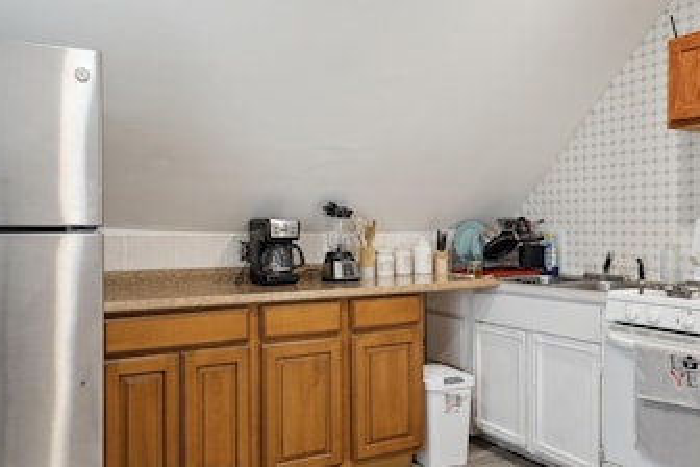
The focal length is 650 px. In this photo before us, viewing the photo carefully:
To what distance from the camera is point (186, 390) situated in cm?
264

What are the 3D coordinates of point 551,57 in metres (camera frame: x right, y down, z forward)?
(1.05, -0.93, 3.41)

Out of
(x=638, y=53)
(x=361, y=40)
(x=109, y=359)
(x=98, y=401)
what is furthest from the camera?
(x=638, y=53)

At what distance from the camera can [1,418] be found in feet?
5.46

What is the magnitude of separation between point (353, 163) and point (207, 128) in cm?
85

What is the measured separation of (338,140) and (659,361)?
5.82 feet

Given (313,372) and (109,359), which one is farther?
(313,372)

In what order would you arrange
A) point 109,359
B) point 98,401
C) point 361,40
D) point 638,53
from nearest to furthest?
1. point 98,401
2. point 109,359
3. point 361,40
4. point 638,53

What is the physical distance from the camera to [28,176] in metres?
1.69

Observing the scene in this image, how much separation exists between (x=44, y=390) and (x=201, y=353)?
38.4 inches

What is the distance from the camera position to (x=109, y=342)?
247cm

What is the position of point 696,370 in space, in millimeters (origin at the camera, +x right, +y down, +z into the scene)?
(1199, 471, 2262)

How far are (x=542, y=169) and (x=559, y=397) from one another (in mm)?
1573

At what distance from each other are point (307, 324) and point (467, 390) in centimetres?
97

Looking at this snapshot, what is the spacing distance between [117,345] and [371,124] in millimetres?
1627

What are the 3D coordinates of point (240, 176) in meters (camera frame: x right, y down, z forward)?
(-0.55, -0.29, 3.24)

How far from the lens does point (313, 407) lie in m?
2.94

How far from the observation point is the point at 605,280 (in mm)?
3550

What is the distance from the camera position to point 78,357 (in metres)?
1.76

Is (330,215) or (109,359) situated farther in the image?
(330,215)

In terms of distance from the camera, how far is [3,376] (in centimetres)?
167

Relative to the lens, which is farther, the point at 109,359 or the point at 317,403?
the point at 317,403

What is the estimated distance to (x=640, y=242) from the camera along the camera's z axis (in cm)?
347
